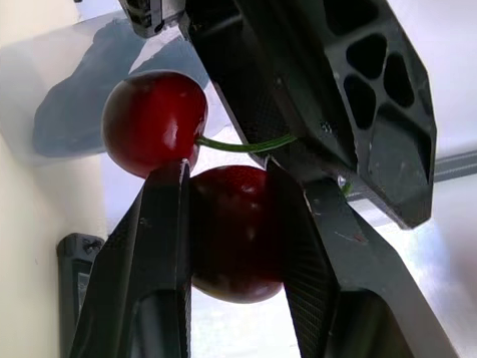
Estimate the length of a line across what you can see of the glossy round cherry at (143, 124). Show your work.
Actual size ≈ 2.9 cm
Edges: (102, 124), (204, 124)
Size in the image = 204 − 102 = 102 px
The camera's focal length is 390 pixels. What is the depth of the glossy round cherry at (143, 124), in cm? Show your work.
Distance from the camera = focal length × actual size / size in the image = 390 × 2.9 / 102 = 11.1 cm
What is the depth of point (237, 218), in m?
0.08
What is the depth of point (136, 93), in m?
0.10
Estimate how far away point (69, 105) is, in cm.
42.0
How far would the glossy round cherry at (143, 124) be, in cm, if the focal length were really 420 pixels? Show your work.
Distance from the camera = focal length × actual size / size in the image = 420 × 2.9 / 102 = 11.9 cm
